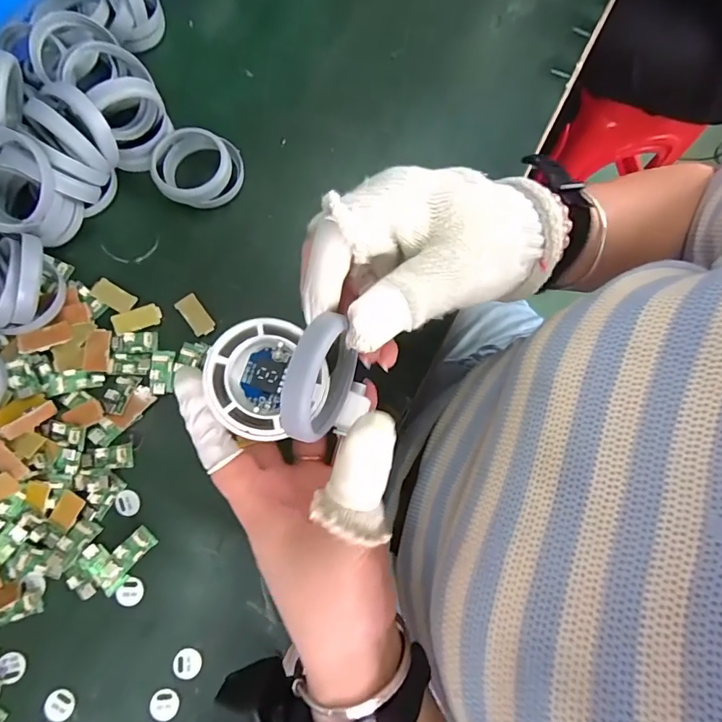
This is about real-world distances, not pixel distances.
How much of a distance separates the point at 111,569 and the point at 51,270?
0.696 feet

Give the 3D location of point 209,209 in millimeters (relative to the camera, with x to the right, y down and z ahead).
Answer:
(-120, -119, 352)

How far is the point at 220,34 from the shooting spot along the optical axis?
1.290 feet

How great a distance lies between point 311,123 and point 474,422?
0.287m

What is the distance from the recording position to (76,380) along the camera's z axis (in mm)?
306

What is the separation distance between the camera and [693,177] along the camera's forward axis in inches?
11.92

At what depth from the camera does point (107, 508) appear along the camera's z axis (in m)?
0.299

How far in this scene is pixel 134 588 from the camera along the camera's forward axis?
0.291 m

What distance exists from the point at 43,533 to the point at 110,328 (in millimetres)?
141

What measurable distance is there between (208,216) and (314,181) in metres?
0.091

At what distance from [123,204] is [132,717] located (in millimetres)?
356

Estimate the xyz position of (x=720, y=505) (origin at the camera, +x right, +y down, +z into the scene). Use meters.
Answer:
(0.128, 0.051, 0.158)

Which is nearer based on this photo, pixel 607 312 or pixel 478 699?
pixel 478 699

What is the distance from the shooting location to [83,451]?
297mm

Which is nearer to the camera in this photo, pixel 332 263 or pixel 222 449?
pixel 332 263

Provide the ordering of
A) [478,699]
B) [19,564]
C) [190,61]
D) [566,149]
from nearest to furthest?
[478,699], [19,564], [190,61], [566,149]

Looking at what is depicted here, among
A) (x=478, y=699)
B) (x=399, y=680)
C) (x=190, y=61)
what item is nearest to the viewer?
(x=478, y=699)

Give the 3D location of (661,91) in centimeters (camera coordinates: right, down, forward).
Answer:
(46.7, -41.9, 69.4)

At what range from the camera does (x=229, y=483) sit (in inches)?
8.51

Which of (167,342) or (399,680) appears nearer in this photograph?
(399,680)

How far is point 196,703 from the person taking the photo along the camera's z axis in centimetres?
28.2

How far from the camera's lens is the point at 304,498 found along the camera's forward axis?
22.3 cm

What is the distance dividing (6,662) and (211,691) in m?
0.128
